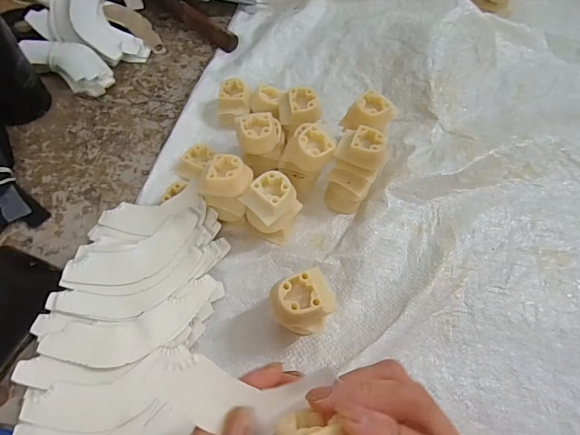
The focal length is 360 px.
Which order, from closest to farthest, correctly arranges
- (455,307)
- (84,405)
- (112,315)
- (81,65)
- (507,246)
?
(84,405) → (112,315) → (455,307) → (507,246) → (81,65)

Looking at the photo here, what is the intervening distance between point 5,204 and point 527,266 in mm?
510

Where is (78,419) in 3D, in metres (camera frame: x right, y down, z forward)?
(-0.151, 0.145, 0.257)

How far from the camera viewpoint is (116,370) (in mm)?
274

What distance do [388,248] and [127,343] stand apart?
24.6 centimetres

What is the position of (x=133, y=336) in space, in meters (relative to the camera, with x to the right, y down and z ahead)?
(-0.126, 0.096, 0.288)

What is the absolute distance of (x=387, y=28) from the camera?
468 millimetres

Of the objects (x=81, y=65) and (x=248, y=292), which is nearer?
(x=248, y=292)

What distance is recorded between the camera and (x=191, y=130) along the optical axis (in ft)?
1.34

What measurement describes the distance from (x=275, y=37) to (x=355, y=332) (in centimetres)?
38.9

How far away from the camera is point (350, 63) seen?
1.530 ft

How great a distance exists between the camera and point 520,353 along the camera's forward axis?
315 millimetres

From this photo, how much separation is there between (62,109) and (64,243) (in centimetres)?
18.2

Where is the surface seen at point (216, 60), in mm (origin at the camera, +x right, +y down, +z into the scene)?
(-96, -205, 469)

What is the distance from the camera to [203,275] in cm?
31.6

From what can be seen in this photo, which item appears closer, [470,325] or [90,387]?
[90,387]

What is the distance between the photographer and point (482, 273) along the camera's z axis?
349 mm

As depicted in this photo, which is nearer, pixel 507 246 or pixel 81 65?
pixel 507 246

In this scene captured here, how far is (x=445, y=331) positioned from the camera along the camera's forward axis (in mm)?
320

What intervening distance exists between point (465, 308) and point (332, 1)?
1.430 feet

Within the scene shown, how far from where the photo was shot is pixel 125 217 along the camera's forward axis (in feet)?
1.14

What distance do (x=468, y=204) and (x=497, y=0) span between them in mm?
377

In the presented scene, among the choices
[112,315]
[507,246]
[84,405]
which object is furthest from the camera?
[507,246]
